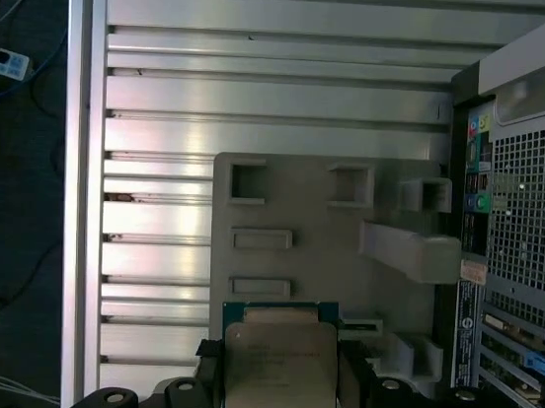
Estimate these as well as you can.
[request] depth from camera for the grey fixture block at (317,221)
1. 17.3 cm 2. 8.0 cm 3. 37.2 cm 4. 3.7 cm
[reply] 3
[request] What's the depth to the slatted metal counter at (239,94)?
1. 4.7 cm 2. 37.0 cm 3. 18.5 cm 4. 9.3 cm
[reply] 2
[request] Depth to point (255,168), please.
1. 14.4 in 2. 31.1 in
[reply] 1
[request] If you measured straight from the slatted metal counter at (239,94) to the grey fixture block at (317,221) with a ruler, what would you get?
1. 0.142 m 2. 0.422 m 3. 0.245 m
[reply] 1
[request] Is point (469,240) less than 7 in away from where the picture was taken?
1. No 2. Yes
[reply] 1
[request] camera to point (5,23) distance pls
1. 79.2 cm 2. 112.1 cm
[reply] 2
